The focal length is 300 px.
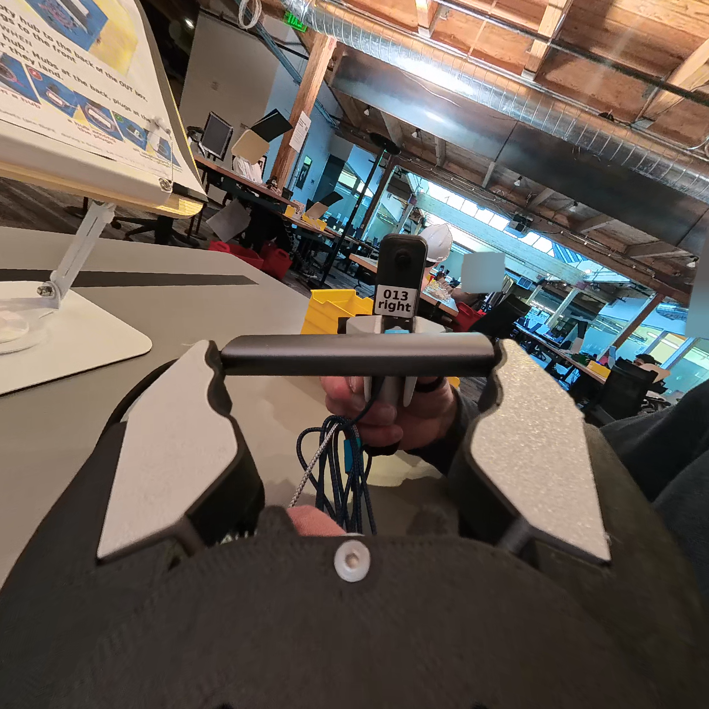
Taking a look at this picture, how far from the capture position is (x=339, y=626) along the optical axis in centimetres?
4.2

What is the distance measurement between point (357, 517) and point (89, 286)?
45.7 cm

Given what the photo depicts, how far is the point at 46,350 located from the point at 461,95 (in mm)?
4729

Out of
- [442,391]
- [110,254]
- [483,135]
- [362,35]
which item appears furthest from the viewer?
[483,135]

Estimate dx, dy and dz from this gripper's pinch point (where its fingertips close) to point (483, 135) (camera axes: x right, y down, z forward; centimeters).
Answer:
(158.0, -266.9, 349.9)

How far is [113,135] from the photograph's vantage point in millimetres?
253

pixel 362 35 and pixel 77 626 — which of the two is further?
pixel 362 35

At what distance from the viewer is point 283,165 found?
417.8 cm

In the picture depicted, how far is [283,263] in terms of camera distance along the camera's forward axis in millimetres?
3517

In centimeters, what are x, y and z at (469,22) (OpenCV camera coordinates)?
(122.0, -351.9, 315.5)

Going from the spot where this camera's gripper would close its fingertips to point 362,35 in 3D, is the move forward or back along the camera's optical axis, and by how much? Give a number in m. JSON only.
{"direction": "forward", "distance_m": 3.108}

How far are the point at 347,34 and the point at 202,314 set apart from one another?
14.803ft

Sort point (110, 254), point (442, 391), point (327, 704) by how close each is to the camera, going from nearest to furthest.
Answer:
point (327, 704) → point (442, 391) → point (110, 254)

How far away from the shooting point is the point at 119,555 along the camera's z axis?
54 mm

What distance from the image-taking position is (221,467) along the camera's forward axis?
0.068 meters

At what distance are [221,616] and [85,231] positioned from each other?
380mm

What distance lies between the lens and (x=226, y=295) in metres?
0.587

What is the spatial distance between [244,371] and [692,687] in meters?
0.132

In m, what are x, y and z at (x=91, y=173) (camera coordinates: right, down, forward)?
(-0.197, -0.135, 0.222)

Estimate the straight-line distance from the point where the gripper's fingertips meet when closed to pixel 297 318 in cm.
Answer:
53.5

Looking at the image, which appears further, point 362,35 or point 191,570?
point 362,35

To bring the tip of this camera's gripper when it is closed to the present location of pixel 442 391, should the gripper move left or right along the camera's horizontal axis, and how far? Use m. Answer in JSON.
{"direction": "right", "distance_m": 0.077}

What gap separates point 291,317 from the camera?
64.7cm

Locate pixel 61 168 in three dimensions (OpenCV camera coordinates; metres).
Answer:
(-0.205, -0.130, 0.208)

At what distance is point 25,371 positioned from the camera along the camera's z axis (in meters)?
0.246

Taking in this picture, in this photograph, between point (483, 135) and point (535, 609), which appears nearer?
point (535, 609)
